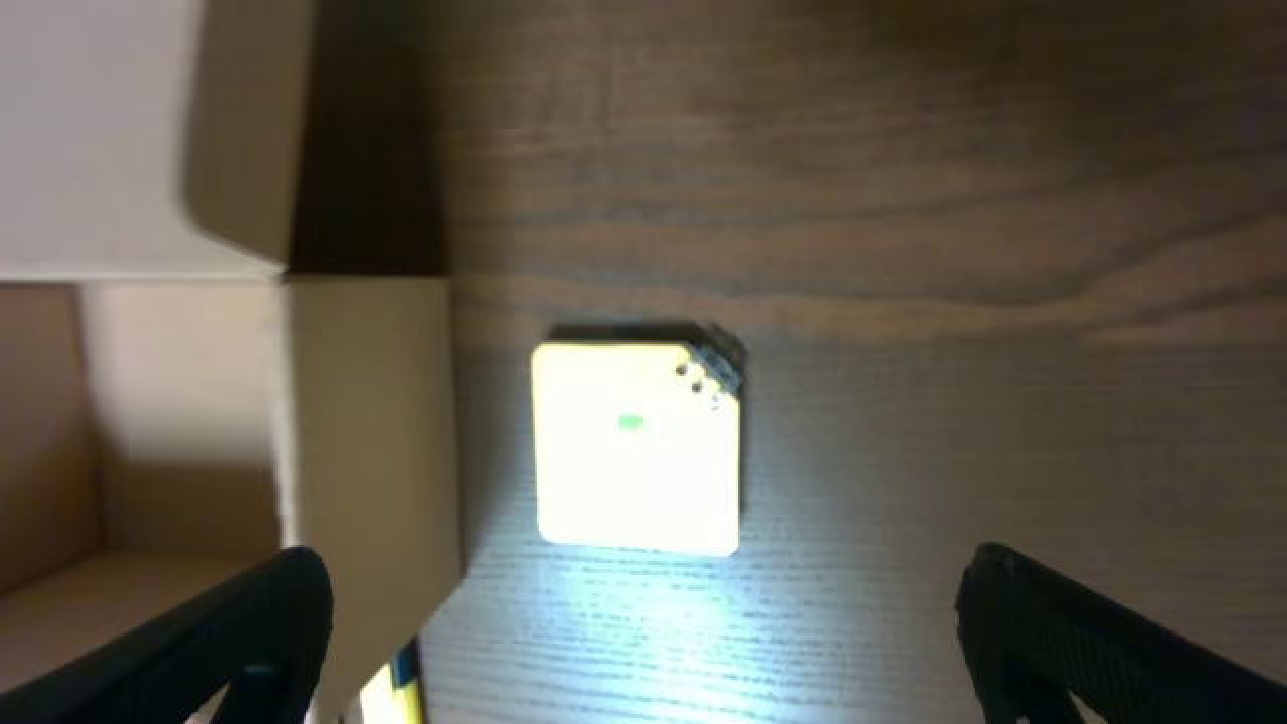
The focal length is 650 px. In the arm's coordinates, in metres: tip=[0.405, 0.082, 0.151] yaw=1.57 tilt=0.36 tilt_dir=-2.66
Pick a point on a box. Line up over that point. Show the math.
Box: pixel (226, 381)
Spot straight below the gripper: (709, 409)
Gap right in the image ≈ -0.217 m
Gap up in the image ≈ 0.003 m
Image right, in the arm's axes = (cos(yaw), sin(yaw)) = (cos(1.57), sin(1.57)) = (0.001, 1.000)
Image up, in the arm's axes = (-sin(yaw), cos(yaw)) = (-1.000, 0.001)
Move = gap right × image right + gap up × image up = -0.217 × (0.001, 1.000) + 0.003 × (-1.000, 0.001) = (-0.003, -0.217) m
Goal = tip + move = (0.405, 0.082) + (-0.003, -0.217) = (0.402, -0.135) m
Distance to move = √((-0.003)² + (-0.217)²) = 0.217 m
Lined up to begin with (within 0.02 m)? 0.217 ≥ 0.02, so no
